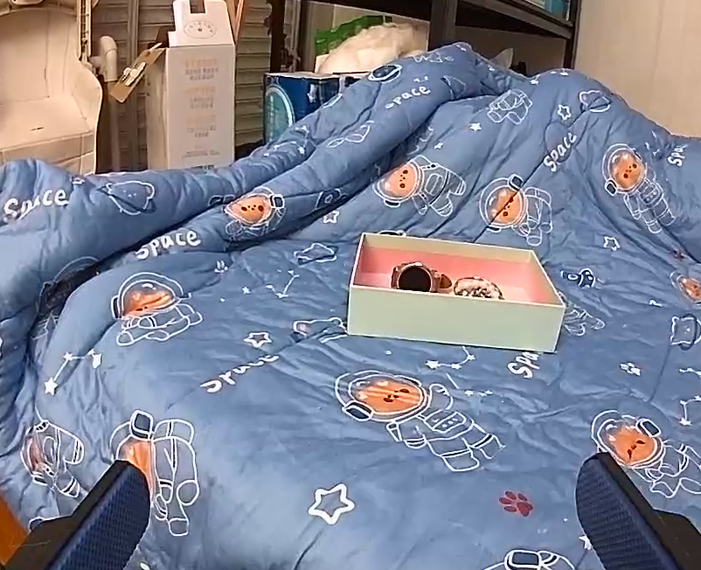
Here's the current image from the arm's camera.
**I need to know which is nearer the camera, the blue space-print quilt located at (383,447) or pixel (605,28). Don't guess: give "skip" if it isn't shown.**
the blue space-print quilt located at (383,447)

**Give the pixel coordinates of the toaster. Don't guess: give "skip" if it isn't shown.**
skip

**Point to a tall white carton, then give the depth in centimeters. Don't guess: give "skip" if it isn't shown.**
(191,95), 80.3 centimeters

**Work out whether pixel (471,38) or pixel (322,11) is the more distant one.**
pixel (322,11)

